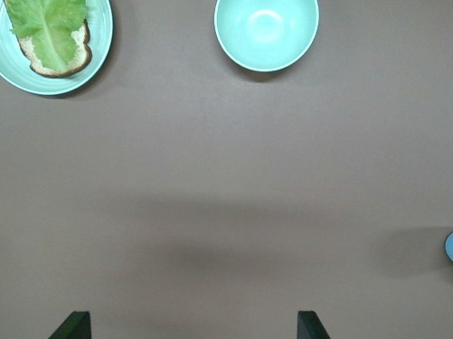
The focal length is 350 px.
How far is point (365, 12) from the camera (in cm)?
49.4
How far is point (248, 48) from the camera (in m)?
0.50
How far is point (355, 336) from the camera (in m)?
0.57
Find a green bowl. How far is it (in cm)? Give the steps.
Position in the image: (267, 6)
Edge pixels: (214, 18), (318, 18)
Apparent span = 318 - 214 = 104 px
Real span ~ 13.7 cm
Depth = focal length * real span / apparent span = 350 * 13.7 / 104 = 46.1 cm
